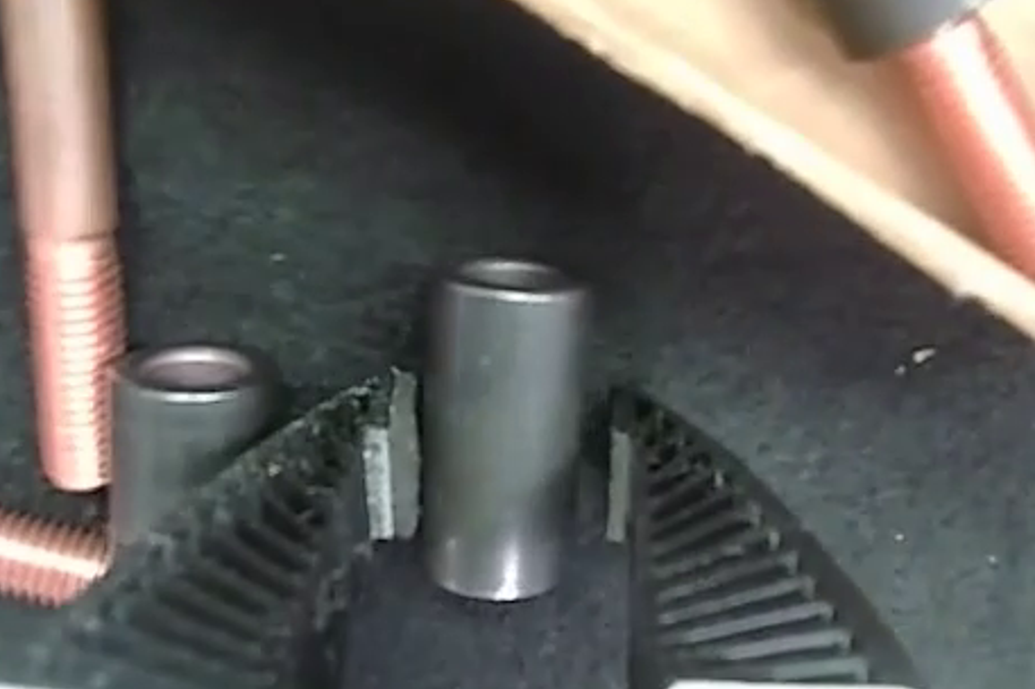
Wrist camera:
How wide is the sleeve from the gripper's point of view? 1.8 centimeters
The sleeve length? 3.8 centimeters
